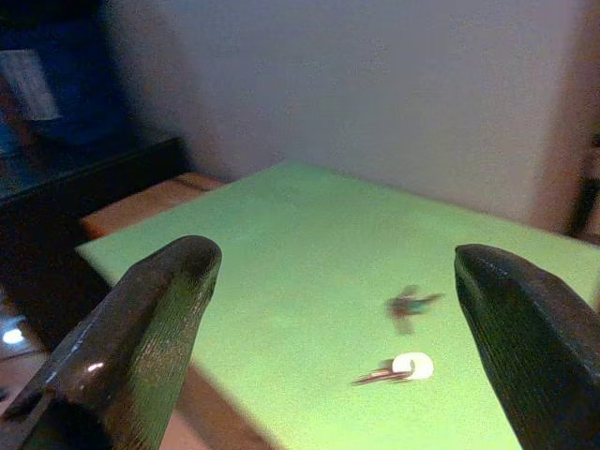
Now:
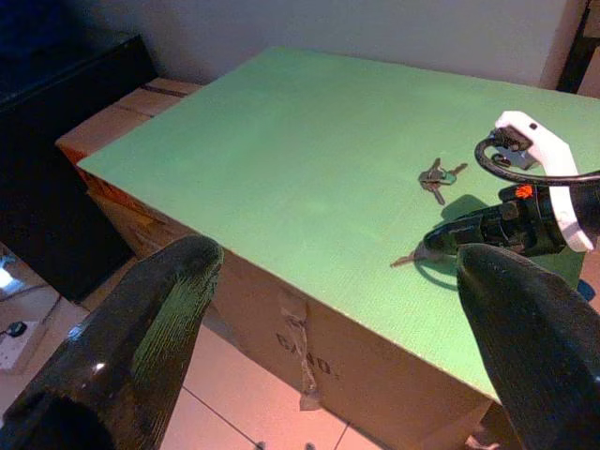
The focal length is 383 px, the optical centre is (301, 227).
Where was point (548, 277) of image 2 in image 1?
on the gripper
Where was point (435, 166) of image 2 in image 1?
[408, 293]
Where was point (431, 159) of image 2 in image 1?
[406, 286]
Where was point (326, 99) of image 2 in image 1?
[322, 214]
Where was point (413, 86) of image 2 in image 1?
[406, 211]
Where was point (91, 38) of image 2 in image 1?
[138, 135]
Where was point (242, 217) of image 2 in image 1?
[210, 320]
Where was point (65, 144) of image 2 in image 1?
[89, 222]
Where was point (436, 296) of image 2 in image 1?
[376, 438]
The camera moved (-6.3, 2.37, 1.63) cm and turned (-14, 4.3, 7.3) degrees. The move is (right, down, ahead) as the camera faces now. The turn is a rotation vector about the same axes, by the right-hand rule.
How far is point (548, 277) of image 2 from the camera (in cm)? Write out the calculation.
In image 1: it moves with the camera, so can't triangulate
Estimated depth ≈ 7.5 cm
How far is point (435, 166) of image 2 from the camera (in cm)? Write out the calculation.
In image 1: (408, 293)
Lens distortion: small
Corrected for the turn = (408, 293) rotated by (14, -4.3, -7.3) degrees = (378, 187)
Shift in x = 378 − 435 = -57 px
Pixels from centre = 378 − 301 = 77 px
Depth = (focal length × move right − pixels from centre × move ahead) ÷ shift = (383 × (-6.3) − 77 × 1.63) ÷ (-57) = (-2412.9 − 125.51) ÷ (-57) = -2538.41 ÷ (-57) = 44.5 cm
